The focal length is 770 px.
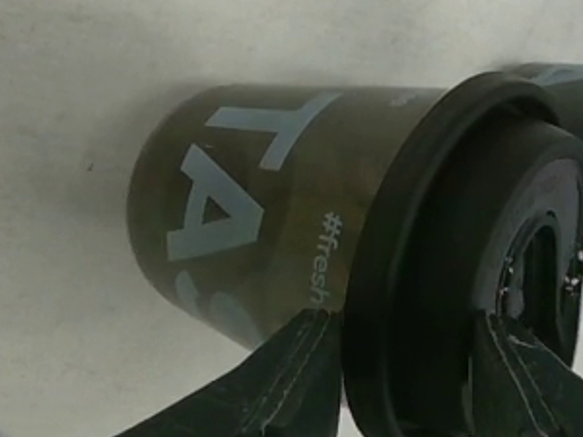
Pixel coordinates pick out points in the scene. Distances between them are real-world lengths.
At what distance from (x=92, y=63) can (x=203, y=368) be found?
0.375ft

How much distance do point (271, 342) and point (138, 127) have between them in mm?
138

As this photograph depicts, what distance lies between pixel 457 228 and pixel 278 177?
0.057 m

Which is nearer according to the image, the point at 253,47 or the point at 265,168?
the point at 265,168

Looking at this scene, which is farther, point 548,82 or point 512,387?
point 548,82

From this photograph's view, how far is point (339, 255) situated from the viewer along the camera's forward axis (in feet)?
0.529

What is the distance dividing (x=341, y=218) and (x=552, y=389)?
0.246 ft

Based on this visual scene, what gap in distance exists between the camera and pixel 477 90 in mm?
152

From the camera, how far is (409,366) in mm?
141

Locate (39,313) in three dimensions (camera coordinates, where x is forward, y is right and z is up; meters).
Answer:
(0.246, -0.075, -0.029)

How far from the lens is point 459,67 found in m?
0.301

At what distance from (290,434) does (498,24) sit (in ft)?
0.811

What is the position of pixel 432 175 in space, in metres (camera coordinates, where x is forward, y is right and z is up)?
(0.139, 0.026, 0.008)

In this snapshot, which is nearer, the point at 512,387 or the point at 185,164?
the point at 512,387

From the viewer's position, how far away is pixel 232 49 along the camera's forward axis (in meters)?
0.251

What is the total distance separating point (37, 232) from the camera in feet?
0.781

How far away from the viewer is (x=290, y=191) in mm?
178

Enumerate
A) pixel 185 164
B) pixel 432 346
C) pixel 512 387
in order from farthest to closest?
1. pixel 185 164
2. pixel 432 346
3. pixel 512 387

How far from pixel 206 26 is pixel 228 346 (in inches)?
4.50

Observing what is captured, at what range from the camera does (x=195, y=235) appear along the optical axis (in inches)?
8.21

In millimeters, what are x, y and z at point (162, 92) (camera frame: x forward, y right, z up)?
(243, -39, 39)

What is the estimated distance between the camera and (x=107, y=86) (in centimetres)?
23.5

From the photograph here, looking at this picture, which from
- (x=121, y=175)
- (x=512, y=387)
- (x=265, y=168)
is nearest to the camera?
(x=512, y=387)
